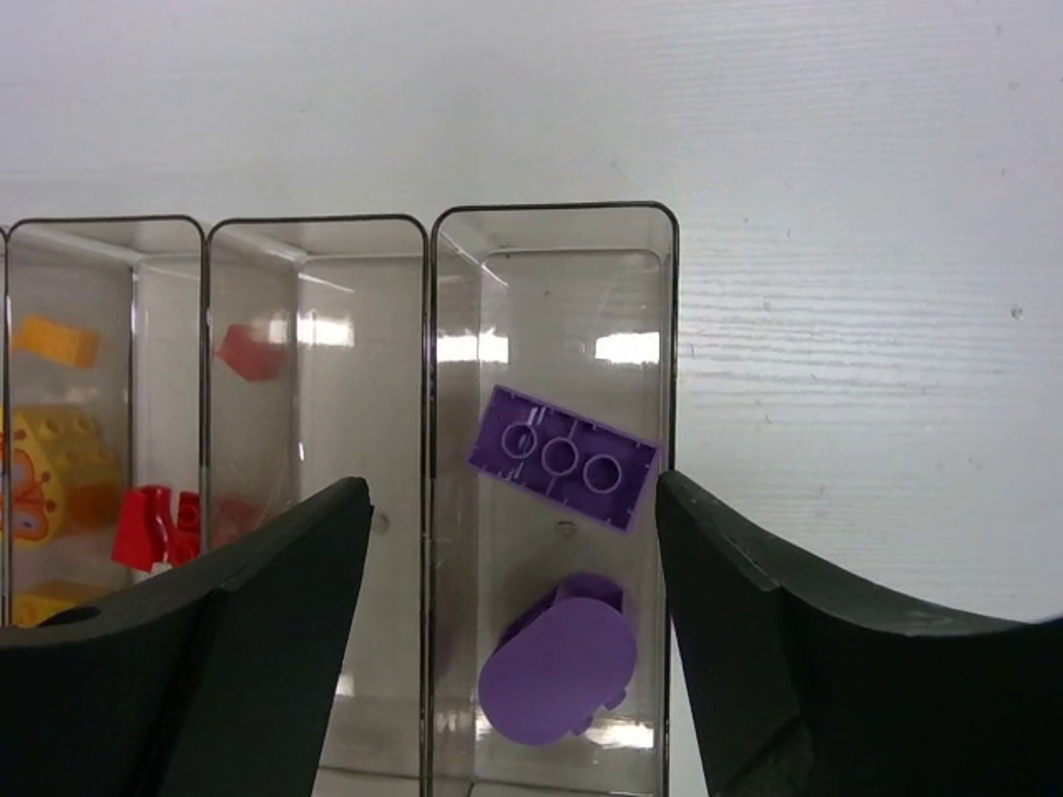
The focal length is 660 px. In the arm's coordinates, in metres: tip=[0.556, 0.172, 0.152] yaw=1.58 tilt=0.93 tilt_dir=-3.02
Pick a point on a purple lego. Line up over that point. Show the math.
Purple lego: pixel (567, 457)
Spot straight below the gripper: (558, 468)
Offset right in the picture ≈ 0.003 m
Offset up in the picture ≈ 0.004 m
Picture right, in the arm's axes = (cos(yaw), sin(yaw)) = (cos(1.58), sin(1.58)) = (-0.009, 1.000)
Picture up, in the arm's axes = (-sin(yaw), cos(yaw)) = (-1.000, -0.009)
Move = offset right × picture right + offset up × picture up = 0.003 × (-0.009, 1.000) + 0.004 × (-1.000, -0.009) = (-0.004, 0.003) m
Goal = tip + move = (0.556, 0.172) + (-0.004, 0.003) = (0.552, 0.175) m
Distance to move = √((-0.004)² + 0.003²) = 0.005 m
Lined up before the move (within 0.02 m)? 0.005 < 0.02, so yes
